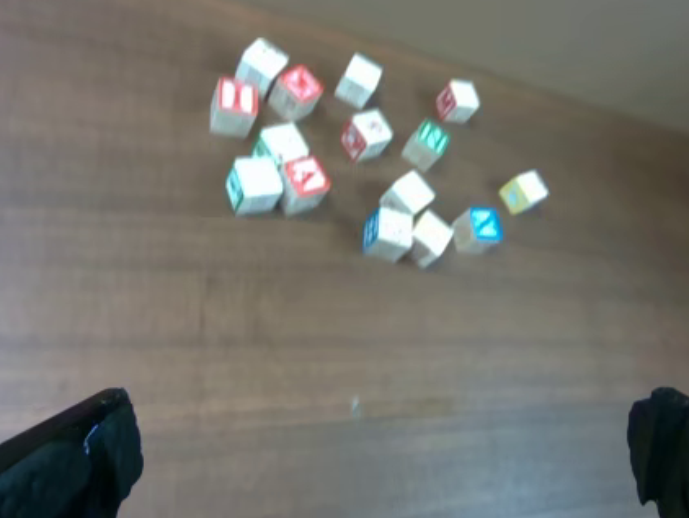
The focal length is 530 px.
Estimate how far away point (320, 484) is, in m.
0.339
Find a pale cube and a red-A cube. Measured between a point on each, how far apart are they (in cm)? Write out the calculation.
Pale cube: at (356, 87), depth: about 48.9 cm
Red-A cube: at (296, 95), depth: about 44.3 cm
Difference in the image plane: about 5.1 cm
Depth difference = 48.9 - 44.3 = 4.6 cm
Distance = sqrt(difference in the image plane^2 + depth difference^2) = sqrt(5.1^2 + 4.6^2) = 6.9 cm
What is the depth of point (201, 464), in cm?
31.2
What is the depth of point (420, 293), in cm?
44.5
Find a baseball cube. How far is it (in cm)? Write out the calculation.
Pixel: (252, 183)
Opposite edges: (253, 157), (253, 213)
Apparent span = 213 - 157 = 56 px
Physical span: about 4.1 cm
Depth = focal length * physical span / apparent span = 530 * 4.1 / 56 = 38.8 cm
